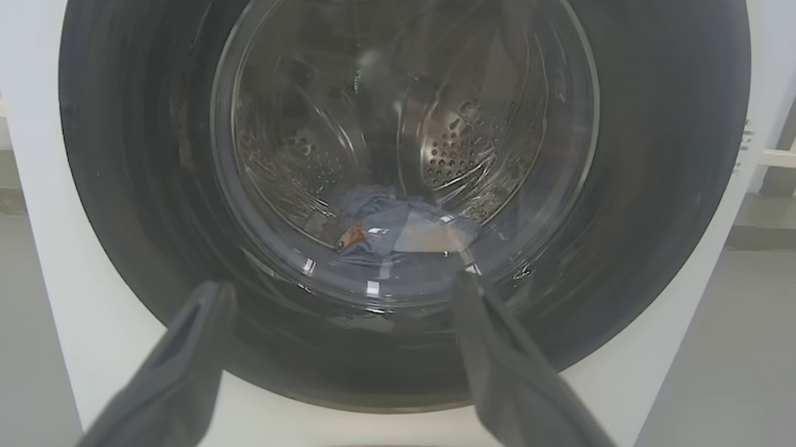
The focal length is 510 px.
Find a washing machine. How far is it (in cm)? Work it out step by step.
Position in the image: (401, 60)
Edge pixels: (20, 171), (750, 171)
Apparent span = 750 - 20 = 730 px
True span: about 56.1 cm
Distance from the camera = focal length * true span / apparent span = 510 * 56.1 / 730 = 39.2 cm
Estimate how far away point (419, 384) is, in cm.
41.7
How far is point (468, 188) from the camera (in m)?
0.448
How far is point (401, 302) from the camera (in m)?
0.439
